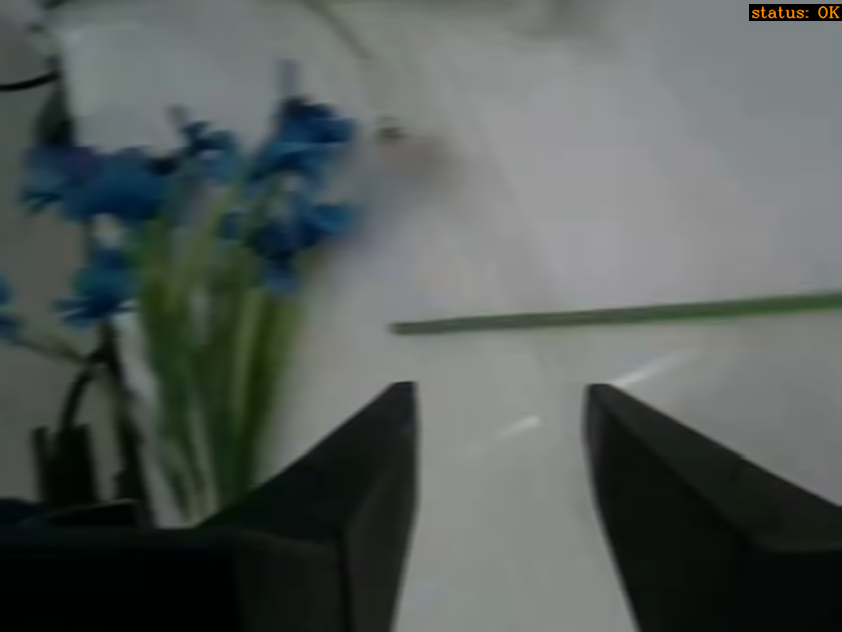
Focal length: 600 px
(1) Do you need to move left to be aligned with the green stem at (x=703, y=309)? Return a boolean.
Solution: false
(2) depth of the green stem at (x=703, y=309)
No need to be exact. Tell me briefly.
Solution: Relative to the camera, the green stem at (x=703, y=309) sits at a depth of 177 millimetres.
